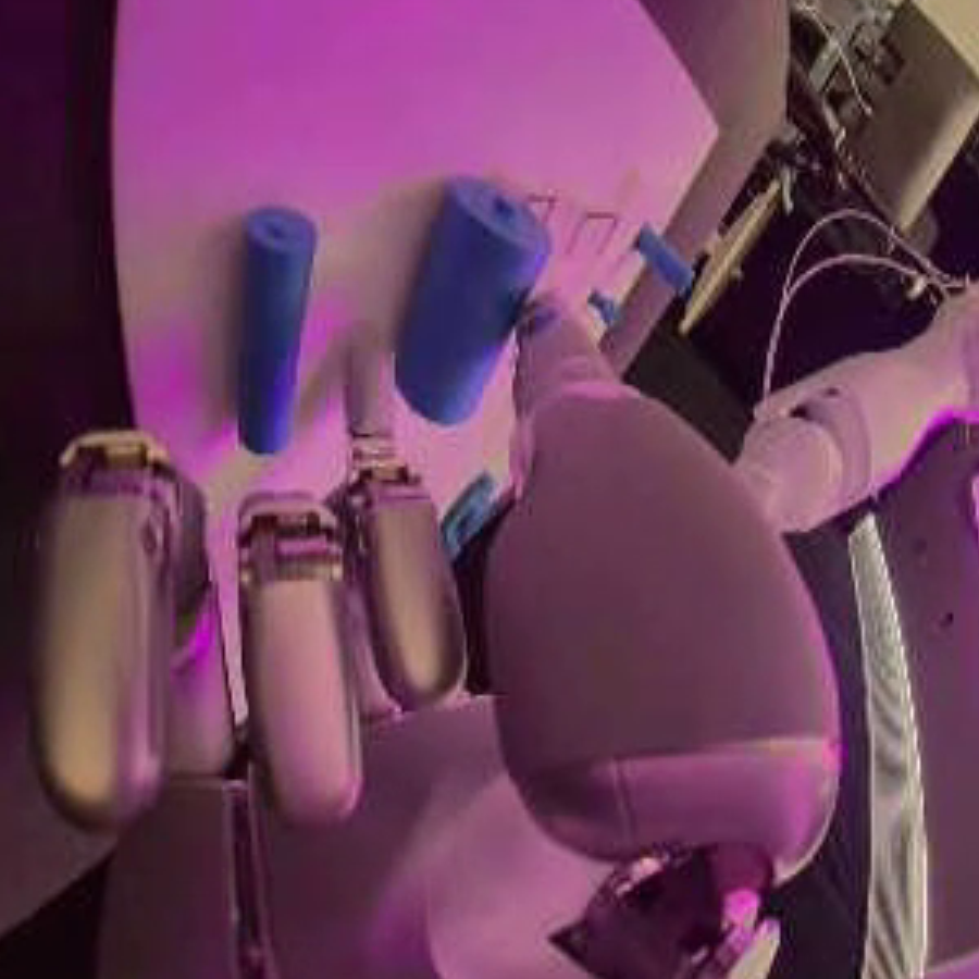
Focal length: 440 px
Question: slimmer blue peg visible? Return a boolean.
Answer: true

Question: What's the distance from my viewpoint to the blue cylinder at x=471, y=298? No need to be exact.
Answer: roughly 5 in

